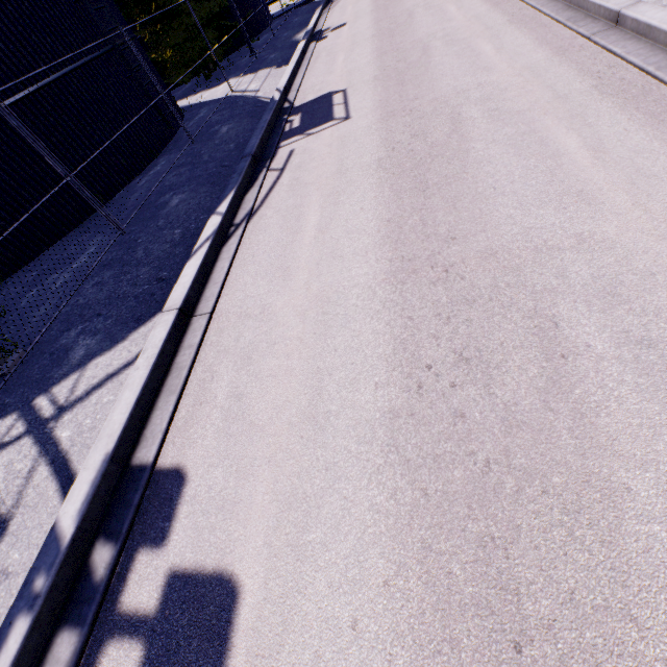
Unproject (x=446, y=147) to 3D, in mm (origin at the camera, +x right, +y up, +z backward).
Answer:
(1877, 3088, -5535)

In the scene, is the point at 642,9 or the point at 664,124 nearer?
the point at 664,124

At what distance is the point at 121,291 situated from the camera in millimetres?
6559

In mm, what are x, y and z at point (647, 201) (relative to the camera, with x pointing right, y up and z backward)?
(3244, 1361, -3443)

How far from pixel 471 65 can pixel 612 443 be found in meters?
8.35

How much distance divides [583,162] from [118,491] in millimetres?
6598

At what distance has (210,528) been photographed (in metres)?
2.97

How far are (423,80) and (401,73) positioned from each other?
1.23 metres

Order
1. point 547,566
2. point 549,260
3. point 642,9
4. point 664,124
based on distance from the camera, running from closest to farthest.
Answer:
point 547,566, point 549,260, point 664,124, point 642,9

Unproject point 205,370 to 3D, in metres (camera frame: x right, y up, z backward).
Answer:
(-1.64, -0.47, -4.28)

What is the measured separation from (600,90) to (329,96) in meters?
6.94

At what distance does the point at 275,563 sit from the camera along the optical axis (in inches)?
103

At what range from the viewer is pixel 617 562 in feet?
6.43

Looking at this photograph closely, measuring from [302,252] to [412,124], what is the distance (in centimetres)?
375

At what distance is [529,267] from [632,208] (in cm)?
121

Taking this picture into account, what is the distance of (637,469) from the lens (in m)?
2.18

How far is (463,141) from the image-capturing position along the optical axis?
5.46m

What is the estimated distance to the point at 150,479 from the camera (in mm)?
3529

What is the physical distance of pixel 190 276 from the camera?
17.5 ft

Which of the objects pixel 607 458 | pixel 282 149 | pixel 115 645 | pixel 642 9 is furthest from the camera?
pixel 282 149

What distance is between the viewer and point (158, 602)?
2.74 m

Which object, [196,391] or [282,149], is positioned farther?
[282,149]

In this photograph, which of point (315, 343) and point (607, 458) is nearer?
point (607, 458)
